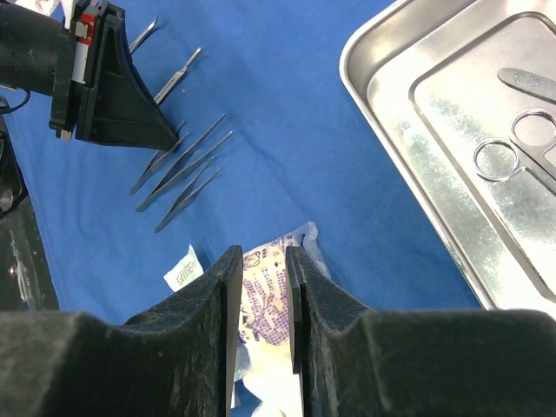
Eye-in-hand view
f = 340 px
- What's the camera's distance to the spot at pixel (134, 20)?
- approximately 396 millimeters
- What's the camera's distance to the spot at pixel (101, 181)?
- approximately 385 millimeters
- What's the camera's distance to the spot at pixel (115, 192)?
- approximately 371 millimeters
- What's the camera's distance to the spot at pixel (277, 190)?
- approximately 281 millimeters
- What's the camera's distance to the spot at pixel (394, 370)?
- approximately 31 millimeters
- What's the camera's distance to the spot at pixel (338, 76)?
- approximately 274 millimeters
